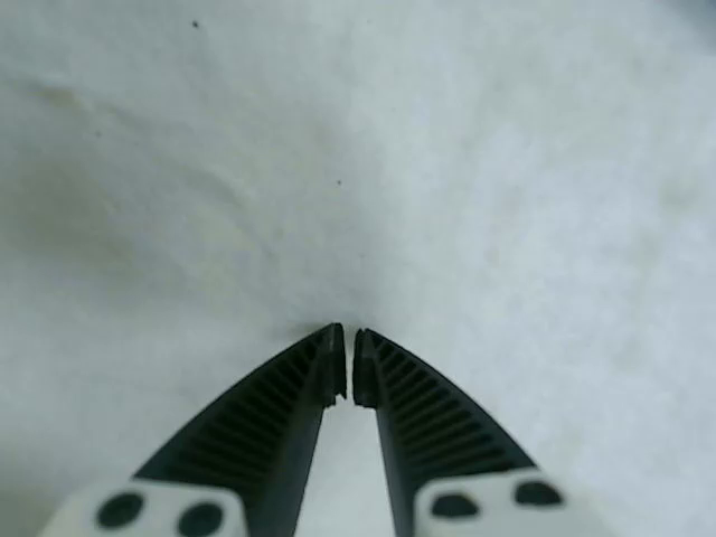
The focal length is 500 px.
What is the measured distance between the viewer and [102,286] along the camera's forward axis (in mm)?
125

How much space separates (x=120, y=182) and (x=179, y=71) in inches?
1.15

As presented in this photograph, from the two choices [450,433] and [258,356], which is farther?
[258,356]

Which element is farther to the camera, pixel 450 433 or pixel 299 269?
pixel 299 269

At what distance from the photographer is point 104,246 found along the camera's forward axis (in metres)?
0.120

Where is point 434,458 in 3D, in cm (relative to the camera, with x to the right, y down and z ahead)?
(1.1, 3.2, 8.5)

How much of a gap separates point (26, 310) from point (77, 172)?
4.0 cm

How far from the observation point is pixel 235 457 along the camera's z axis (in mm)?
85

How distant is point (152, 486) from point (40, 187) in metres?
0.073

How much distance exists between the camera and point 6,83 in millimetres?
101

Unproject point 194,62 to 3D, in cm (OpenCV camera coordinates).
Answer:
(-3.5, -4.2, 10.2)

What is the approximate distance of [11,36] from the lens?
9.7 centimetres

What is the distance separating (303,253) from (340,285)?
1.3cm

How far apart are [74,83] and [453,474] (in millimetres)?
105

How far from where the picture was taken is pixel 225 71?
0.338 ft

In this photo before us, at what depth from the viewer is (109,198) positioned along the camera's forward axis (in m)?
0.115

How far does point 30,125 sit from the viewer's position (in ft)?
0.346

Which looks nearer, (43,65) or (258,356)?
(43,65)

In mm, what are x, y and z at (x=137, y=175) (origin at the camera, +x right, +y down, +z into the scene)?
(-52, -21, 113)

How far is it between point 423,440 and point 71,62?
10.1 cm

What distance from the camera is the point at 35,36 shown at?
0.322 feet
